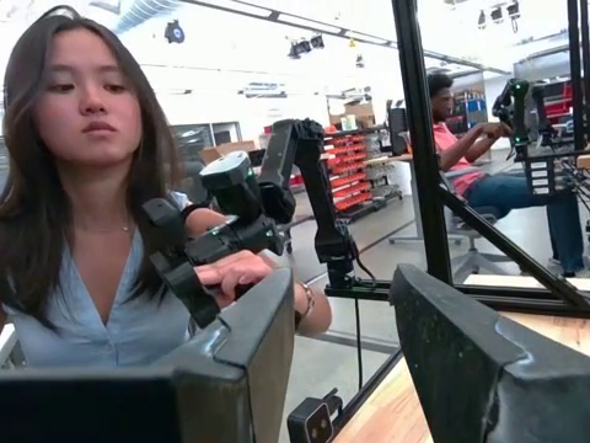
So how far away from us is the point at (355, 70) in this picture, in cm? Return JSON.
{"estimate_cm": 535.6}
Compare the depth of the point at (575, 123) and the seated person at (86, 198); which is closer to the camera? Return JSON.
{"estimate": "seated person at (86, 198)"}
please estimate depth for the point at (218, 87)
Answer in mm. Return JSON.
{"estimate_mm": 5032}
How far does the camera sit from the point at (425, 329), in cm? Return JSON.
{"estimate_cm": 8.3}
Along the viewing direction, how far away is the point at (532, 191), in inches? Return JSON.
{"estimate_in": 79.1}
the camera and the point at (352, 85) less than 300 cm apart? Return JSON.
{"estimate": false}
